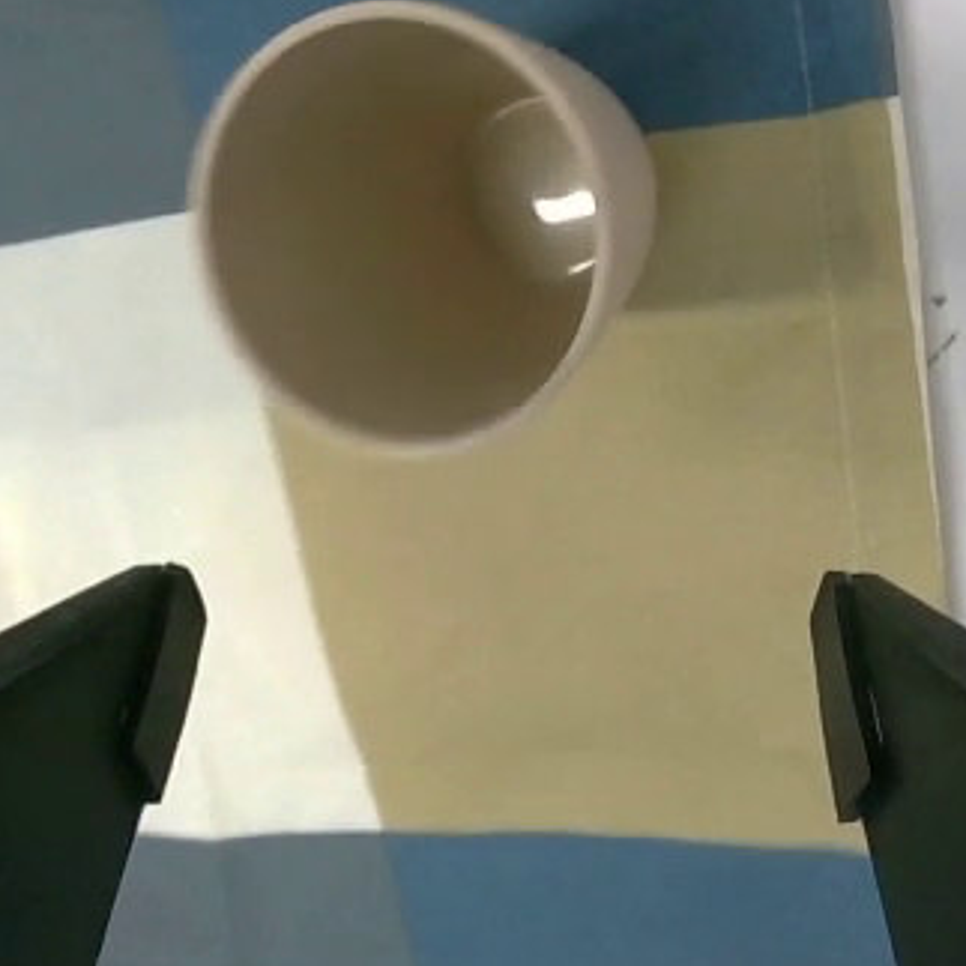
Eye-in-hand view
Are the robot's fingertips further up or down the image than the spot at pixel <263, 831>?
Up.

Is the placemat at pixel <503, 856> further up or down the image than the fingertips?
Down.

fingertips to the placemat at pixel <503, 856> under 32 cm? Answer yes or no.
Yes.

